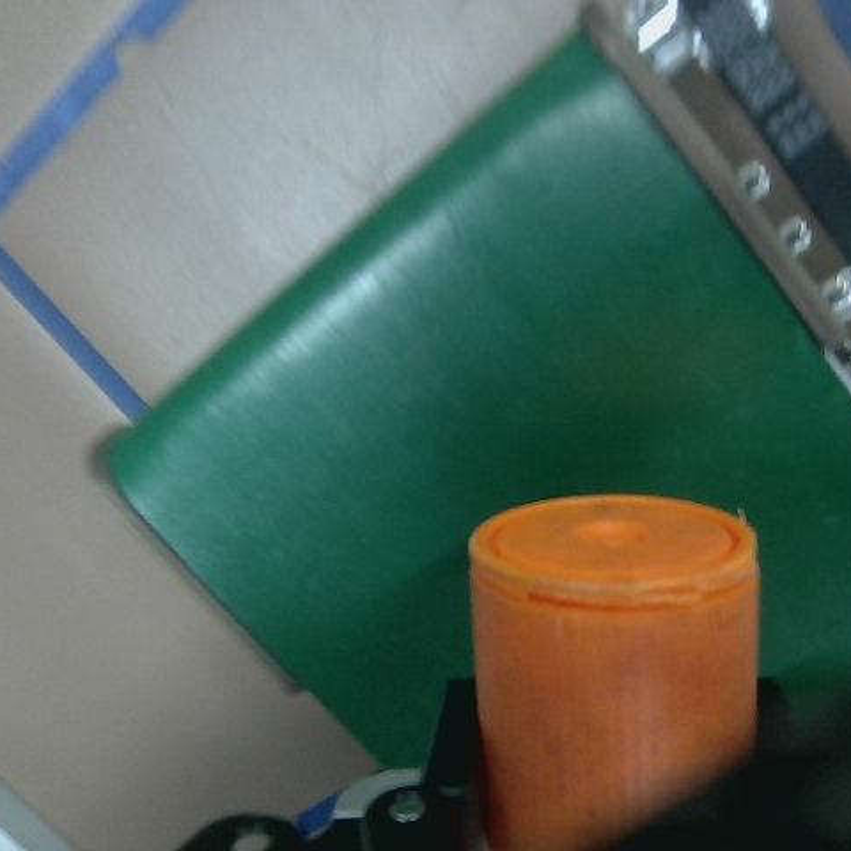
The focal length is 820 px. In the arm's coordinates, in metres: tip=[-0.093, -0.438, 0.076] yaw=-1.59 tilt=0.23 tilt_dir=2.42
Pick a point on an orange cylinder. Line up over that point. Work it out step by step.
Orange cylinder: pixel (616, 616)
Where the gripper would land: (610, 670)
Gap right in the picture ≈ 0.004 m
Gap up in the picture ≈ 0.042 m
Picture right, in the arm's axes = (cos(yaw), sin(yaw)) = (cos(-1.59), sin(-1.59)) = (-0.019, -1.000)
Picture up, in the arm's axes = (-sin(yaw), cos(yaw)) = (1.000, -0.019)
Move = gap right * picture right + gap up * picture up = 0.004 * (-0.019, -1.000) + 0.042 * (1.000, -0.019) = (0.042, -0.005) m
Target = tip + move = (-0.093, -0.438) + (0.042, -0.005) = (-0.051, -0.443) m
Length of the move = sqrt(0.042^2 + (-0.005)^2) = 0.042 m
Lined up to begin with (within 0.02 m)? 0.042 >= 0.02, so no
